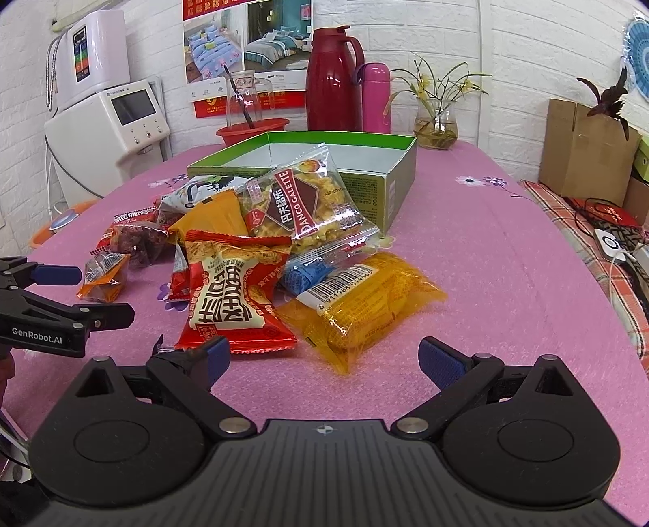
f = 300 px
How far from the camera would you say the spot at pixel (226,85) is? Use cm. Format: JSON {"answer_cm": 71.8}
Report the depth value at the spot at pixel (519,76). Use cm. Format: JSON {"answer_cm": 56.2}
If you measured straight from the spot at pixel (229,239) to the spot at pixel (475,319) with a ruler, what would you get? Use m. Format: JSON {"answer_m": 0.195}
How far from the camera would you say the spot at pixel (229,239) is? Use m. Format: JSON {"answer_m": 0.216}
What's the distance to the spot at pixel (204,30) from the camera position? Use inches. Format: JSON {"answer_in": 24.6}
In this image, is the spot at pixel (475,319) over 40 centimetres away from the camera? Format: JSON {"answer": false}
